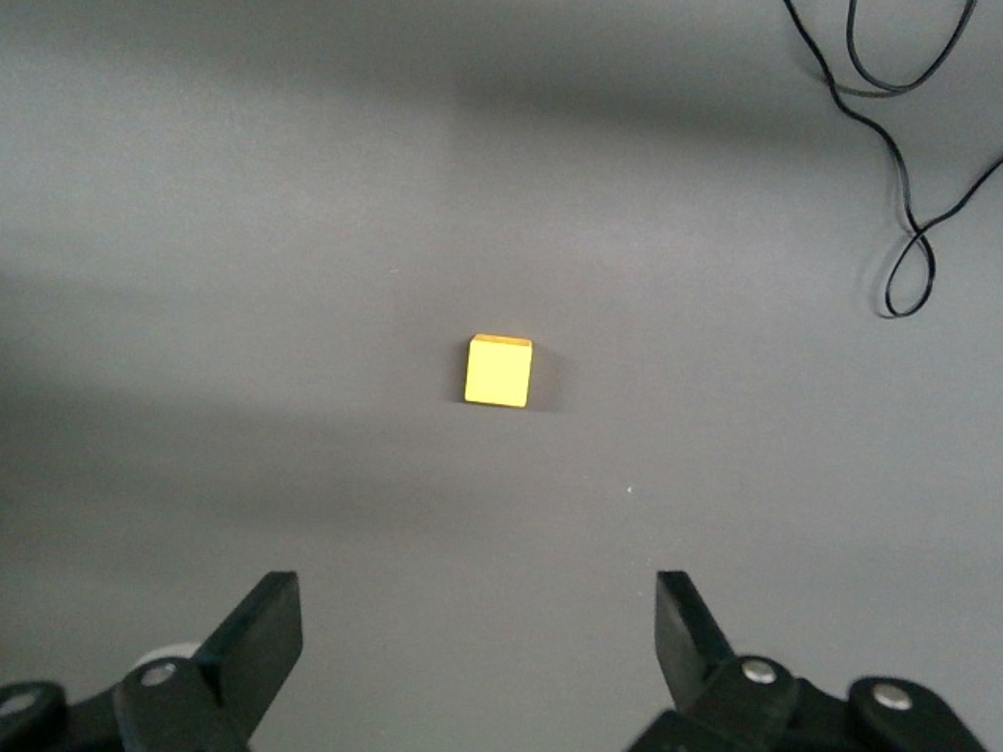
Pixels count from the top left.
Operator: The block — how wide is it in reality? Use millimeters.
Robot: 48 millimetres
